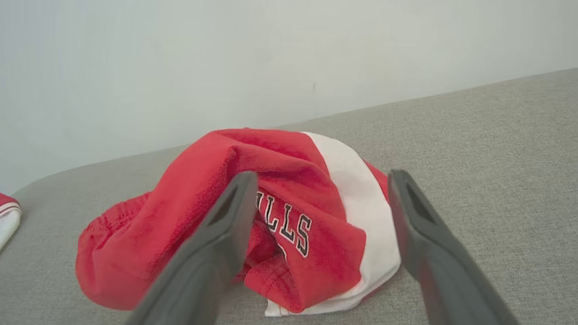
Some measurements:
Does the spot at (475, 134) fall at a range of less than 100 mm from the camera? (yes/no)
No.

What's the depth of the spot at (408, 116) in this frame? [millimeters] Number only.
398

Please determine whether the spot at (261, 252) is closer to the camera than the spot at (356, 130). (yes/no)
Yes.

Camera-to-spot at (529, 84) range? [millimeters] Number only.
385

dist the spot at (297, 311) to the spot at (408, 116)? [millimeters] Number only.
291

